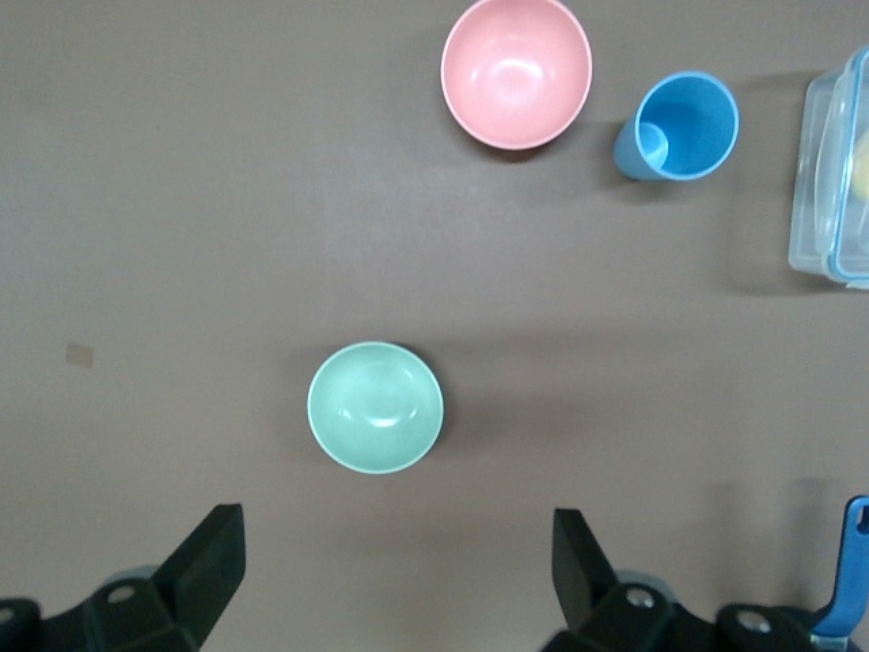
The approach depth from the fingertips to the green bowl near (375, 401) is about 39.7 cm.
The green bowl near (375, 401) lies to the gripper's left.
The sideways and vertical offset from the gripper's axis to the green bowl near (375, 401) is 5.3 cm left and 6.5 cm down.
